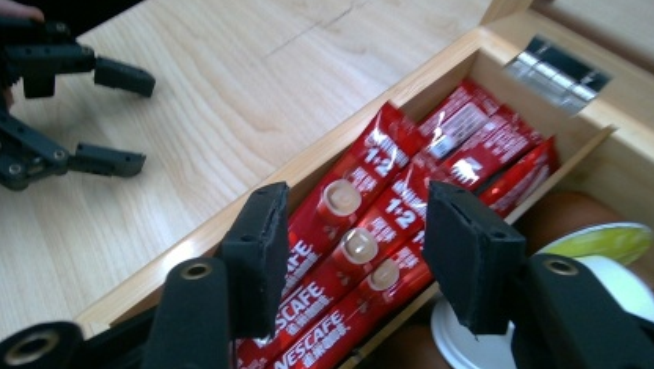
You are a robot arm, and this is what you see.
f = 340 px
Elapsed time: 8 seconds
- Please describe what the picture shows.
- The picture shows a black gripper positioned over an open wooden box that holds red Nescafé packets in one compartment and other items in the adjacent one, with another black gripper visible above the light wooden surface.
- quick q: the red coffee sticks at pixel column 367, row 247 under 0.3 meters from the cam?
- Yes
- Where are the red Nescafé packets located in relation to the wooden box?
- The red Nescafé packets are inside a compartment of the wooden box.
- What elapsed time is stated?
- The stated elapsed time is 8 seconds.
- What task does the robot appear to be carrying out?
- The robot appears to be reaching for one of the packets with its gripper.
